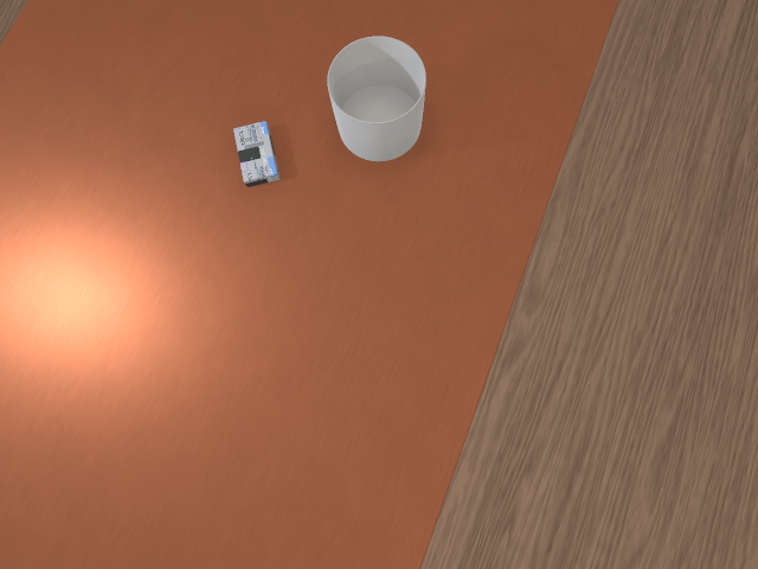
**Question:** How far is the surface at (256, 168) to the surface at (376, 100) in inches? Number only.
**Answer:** 7.8

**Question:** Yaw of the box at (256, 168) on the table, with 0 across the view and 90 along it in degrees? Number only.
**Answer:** 76

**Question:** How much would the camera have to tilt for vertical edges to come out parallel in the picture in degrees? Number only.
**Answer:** 77

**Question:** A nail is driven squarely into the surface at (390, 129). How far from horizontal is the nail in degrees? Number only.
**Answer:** 0

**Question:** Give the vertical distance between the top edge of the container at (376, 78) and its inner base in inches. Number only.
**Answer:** 3.9

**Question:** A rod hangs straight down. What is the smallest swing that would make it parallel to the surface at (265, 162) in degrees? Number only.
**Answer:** 90

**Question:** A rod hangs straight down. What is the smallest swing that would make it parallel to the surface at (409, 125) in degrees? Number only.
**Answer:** 1

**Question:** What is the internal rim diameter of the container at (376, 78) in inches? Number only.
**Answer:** 4.7

